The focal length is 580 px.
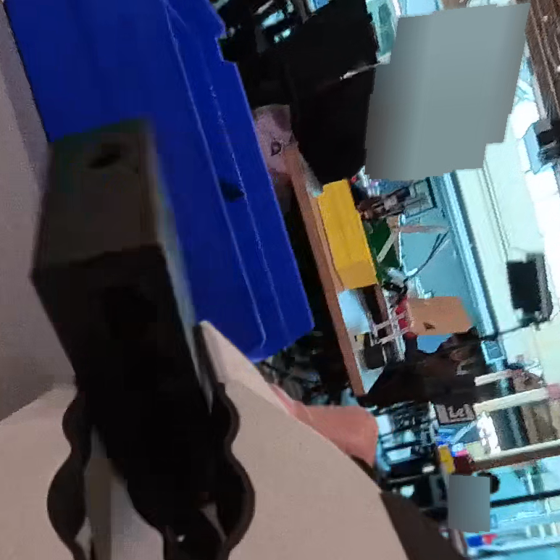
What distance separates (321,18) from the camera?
7.829 feet

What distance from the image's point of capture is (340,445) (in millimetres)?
241

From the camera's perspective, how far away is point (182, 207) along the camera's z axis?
0.372 m

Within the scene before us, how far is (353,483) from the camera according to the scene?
0.309 feet

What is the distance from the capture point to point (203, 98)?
22.91 inches
